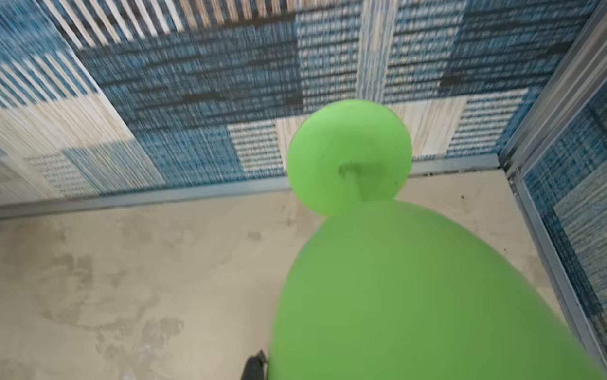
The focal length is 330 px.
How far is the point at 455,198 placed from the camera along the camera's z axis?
50.1cm

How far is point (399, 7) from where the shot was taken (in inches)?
13.72

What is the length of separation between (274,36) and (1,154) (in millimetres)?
464

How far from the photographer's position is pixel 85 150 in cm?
47.5

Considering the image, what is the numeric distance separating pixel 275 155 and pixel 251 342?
26.0cm

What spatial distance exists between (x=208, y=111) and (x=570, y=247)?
1.672ft

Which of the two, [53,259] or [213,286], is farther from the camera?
[53,259]

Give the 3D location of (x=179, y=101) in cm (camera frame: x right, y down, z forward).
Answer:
(-16.6, -10.9, 41.8)

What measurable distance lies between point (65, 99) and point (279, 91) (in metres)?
0.281

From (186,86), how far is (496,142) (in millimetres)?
460

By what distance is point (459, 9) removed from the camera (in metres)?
0.358

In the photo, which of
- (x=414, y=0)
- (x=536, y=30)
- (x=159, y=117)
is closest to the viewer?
(x=414, y=0)

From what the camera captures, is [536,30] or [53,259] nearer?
[536,30]

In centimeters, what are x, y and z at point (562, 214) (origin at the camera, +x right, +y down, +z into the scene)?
(34.3, 3.0, 48.6)

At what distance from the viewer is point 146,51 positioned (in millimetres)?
356

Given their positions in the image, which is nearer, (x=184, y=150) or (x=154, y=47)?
(x=154, y=47)

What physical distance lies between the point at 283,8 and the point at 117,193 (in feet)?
1.408

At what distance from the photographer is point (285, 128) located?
479 millimetres

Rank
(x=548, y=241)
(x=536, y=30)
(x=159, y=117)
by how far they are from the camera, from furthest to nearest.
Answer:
(x=548, y=241)
(x=159, y=117)
(x=536, y=30)

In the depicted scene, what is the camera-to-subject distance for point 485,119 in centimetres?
49.2

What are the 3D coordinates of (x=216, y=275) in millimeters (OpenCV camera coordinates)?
(-128, 116, 463)

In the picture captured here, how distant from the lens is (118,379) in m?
0.404

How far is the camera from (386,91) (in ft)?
1.441
